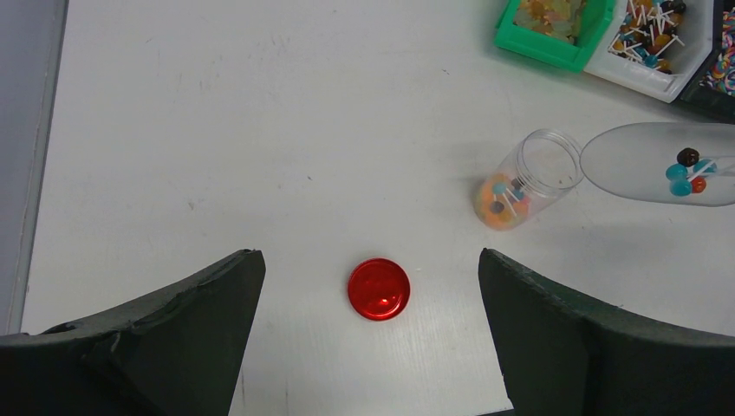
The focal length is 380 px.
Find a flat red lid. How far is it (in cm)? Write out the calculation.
Position in the image: (379, 288)
Edge pixels: (350, 303), (407, 275)
Span in pixels = √((407 - 350)² + (303 - 275)²) = 64 px
True span ≈ 6.7 cm
Distance = focal length · true span / span in pixels = 380 · 6.7 / 64 = 39.8 cm
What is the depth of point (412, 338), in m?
0.390
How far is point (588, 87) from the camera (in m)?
0.519
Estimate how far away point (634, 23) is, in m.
0.523
